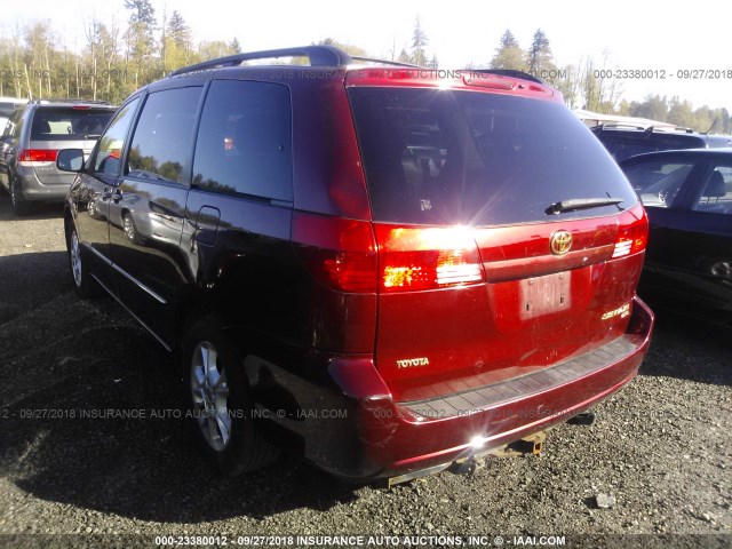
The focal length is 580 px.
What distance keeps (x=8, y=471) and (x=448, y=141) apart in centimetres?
252

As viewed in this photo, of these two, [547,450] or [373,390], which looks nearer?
[373,390]

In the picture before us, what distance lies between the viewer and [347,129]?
6.85 ft

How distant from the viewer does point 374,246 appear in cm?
195

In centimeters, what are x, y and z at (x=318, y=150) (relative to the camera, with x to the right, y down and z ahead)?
(-17, -45, 209)

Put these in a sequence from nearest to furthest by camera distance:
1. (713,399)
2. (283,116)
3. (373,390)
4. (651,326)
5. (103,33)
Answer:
(373,390)
(283,116)
(651,326)
(713,399)
(103,33)

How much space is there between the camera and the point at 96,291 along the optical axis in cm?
514

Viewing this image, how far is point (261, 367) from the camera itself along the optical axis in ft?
7.47

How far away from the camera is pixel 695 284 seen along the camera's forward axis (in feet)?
14.4

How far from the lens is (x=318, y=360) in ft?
6.62

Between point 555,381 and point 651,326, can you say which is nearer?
point 555,381

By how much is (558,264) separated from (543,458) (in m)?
1.17

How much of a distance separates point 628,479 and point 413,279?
1.65 m

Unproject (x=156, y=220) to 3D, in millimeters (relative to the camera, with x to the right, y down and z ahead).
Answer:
(-1136, -294, 3143)

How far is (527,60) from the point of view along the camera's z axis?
5119 cm

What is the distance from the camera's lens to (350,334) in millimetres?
1974

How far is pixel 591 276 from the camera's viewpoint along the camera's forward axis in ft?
8.16

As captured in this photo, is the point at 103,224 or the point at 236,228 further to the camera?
the point at 103,224

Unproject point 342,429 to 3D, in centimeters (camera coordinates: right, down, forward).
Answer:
(-8, 53, 198)

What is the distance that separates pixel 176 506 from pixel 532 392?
1587 millimetres

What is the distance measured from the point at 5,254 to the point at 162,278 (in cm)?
503

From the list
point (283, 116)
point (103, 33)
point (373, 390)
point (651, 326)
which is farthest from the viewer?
point (103, 33)

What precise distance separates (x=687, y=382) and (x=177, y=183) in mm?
3457
